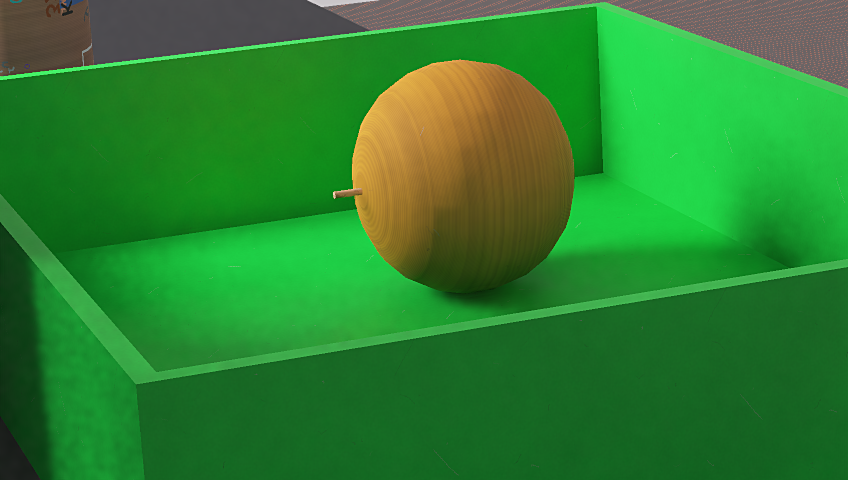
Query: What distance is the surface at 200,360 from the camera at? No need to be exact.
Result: 86 centimetres
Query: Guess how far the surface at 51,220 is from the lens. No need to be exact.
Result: 100 centimetres
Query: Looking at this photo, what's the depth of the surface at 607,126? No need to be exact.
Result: 106 centimetres
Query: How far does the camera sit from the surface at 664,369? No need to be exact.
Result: 65 centimetres
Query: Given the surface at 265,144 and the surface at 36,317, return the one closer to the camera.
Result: the surface at 36,317
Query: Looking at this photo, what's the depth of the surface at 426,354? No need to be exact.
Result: 63 centimetres
